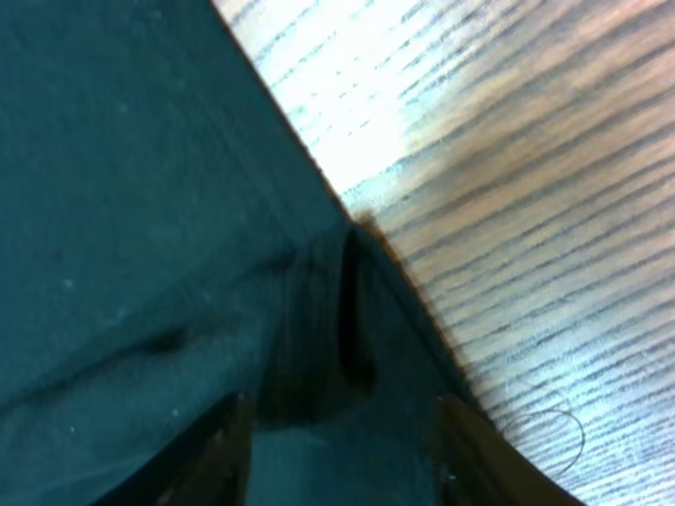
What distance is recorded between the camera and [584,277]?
129 millimetres

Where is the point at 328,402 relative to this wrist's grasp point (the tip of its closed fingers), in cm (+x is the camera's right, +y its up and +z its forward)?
(-0.3, -1.6, 5.8)

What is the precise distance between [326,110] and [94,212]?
0.278 feet

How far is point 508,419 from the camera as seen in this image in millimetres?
145

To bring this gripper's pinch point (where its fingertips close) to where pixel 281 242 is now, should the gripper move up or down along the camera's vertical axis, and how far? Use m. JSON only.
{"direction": "up", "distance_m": 0.038}

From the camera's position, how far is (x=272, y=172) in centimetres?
13.6

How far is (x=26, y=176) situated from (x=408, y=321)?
0.135m

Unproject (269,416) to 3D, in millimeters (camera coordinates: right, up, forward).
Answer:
(-24, -57, 159)

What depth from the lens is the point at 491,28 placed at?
0.383ft

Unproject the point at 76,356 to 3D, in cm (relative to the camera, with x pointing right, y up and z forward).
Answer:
(-9.7, -3.8, 16.8)

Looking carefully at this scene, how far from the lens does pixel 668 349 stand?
13.0 cm

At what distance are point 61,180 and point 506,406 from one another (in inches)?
6.38

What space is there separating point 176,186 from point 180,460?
3.80 inches

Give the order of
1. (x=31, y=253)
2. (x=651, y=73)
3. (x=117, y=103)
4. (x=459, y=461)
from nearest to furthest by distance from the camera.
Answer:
1. (x=459, y=461)
2. (x=651, y=73)
3. (x=117, y=103)
4. (x=31, y=253)

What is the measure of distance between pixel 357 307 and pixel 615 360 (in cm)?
7.7

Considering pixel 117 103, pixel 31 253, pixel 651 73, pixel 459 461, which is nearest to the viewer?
pixel 459 461

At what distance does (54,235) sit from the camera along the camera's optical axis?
0.156m

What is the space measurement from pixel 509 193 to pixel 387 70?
0.048 metres

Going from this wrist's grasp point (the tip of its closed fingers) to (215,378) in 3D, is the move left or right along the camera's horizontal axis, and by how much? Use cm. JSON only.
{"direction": "left", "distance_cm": 4.2}

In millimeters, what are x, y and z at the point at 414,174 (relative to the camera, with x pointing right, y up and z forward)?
(22, 22, 130)

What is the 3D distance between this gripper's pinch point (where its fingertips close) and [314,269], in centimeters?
5.5

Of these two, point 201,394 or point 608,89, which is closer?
point 608,89

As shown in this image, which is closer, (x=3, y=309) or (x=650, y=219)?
(x=650, y=219)

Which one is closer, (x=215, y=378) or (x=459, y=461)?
(x=459, y=461)

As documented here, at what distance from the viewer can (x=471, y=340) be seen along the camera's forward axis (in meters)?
0.140

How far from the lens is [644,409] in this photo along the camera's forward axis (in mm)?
136

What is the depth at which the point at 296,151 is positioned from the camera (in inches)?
5.27
